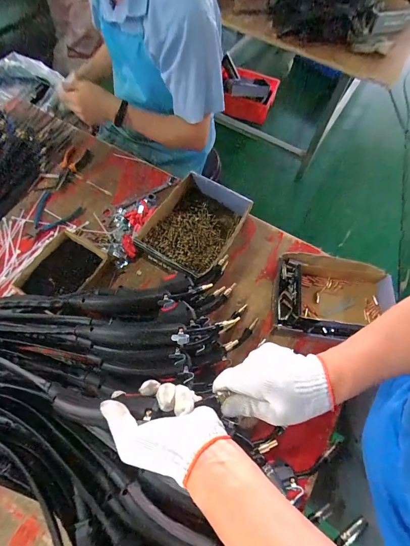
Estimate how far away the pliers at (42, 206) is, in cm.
75.9
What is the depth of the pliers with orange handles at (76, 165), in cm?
83.7
